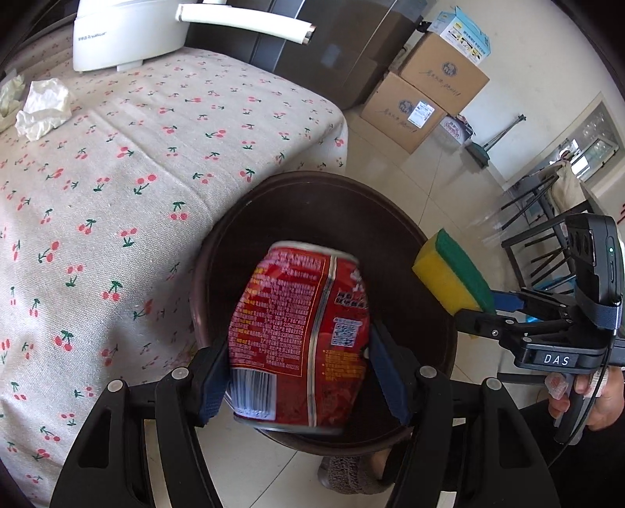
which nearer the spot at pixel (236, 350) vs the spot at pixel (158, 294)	The spot at pixel (236, 350)
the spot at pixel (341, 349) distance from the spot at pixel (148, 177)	15.2 centimeters
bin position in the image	(397, 244)
